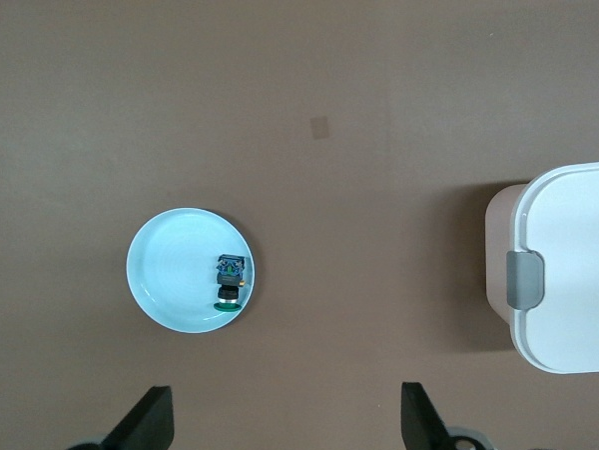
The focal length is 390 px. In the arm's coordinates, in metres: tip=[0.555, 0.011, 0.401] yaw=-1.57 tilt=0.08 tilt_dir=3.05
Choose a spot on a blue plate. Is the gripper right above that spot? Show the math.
Blue plate: at (176, 249)
Spot straight below the gripper: (308, 239)
Offset right in the picture ≈ -0.195 m
Offset up in the picture ≈ -0.011 m
Picture right, in the arm's axes = (cos(yaw), sin(yaw)) = (cos(-1.57), sin(-1.57)) = (0.001, -1.000)
Picture up, in the arm's axes = (-sin(yaw), cos(yaw)) = (1.000, 0.001)
Move = offset right * picture right + offset up * picture up = -0.195 * (0.001, -1.000) + (-0.011) * (1.000, 0.001) = (-0.011, 0.195) m
New position = tip + move = (0.555, 0.011) + (-0.011, 0.195) = (0.544, 0.206) m
Length of the move = sqrt((-0.011)^2 + 0.195^2) = 0.195 m
Lined up (within 0.02 m)? 0.195 >= 0.02, so no
